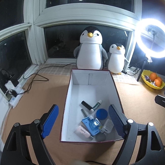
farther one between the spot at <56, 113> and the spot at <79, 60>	spot at <79, 60>
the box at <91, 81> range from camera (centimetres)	42
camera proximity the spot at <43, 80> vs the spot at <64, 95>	spot at <64, 95>
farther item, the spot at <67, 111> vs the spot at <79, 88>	spot at <79, 88>
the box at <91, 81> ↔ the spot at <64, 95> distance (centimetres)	16
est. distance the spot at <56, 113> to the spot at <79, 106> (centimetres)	24
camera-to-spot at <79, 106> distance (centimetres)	33
